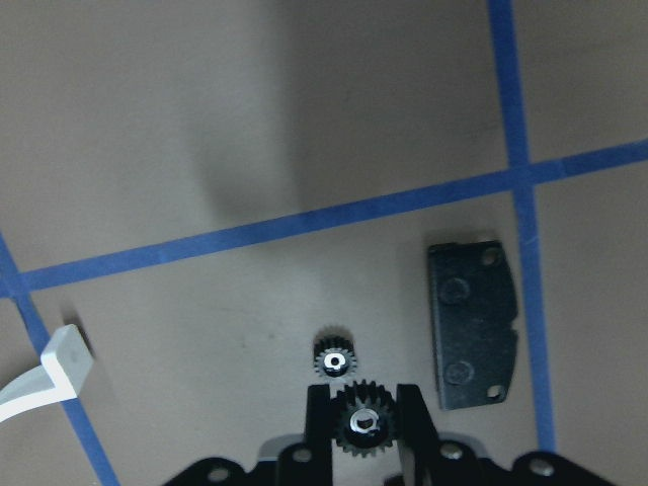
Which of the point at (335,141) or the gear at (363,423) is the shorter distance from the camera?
The gear at (363,423) is in front.
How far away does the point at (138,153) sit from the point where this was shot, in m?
It's 0.203 m away.
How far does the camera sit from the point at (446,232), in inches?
Approximately 8.7 in.
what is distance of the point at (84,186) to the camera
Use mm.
That's 207 mm.
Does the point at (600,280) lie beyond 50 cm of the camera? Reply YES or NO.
NO
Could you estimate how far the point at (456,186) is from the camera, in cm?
I'd say 21.6 cm.
